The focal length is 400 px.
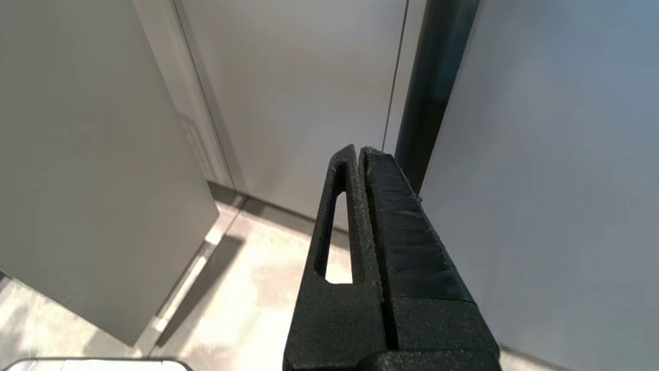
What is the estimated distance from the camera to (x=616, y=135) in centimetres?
33.5

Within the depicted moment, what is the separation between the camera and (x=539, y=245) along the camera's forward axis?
0.485m

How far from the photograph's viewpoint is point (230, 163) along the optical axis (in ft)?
2.640

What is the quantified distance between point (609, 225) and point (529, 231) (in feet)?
0.267

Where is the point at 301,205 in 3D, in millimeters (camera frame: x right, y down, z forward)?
(-57, 42, 819)

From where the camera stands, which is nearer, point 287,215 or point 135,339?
point 135,339

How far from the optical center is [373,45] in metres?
0.458

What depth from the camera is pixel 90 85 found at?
44.4cm

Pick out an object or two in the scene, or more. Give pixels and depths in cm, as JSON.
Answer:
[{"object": "grey cabinet doors", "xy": [297, 62], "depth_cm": 52.3}, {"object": "pale floor", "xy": [241, 297], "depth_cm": 85.9}]

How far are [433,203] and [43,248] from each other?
466 millimetres

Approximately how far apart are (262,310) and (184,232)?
0.790 ft

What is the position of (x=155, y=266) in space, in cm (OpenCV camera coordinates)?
(-30.0, 13.9, 69.0)

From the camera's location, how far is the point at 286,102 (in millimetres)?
594

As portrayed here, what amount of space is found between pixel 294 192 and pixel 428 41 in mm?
428

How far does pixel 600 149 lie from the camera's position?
35.2 cm

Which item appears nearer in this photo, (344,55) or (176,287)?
(344,55)

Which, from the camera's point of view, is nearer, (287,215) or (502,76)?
(502,76)

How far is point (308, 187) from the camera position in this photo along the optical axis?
0.750 m
